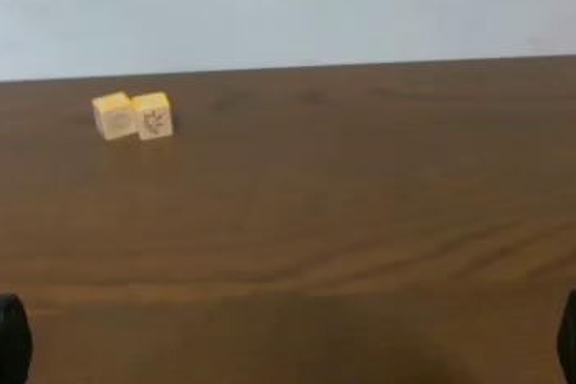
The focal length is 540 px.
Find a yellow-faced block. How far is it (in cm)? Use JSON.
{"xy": [149, 103], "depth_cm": 46.2}
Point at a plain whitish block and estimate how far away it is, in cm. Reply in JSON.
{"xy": [113, 108], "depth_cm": 45.9}
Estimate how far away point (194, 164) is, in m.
0.436
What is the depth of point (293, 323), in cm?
29.9
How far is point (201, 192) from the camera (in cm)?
40.3
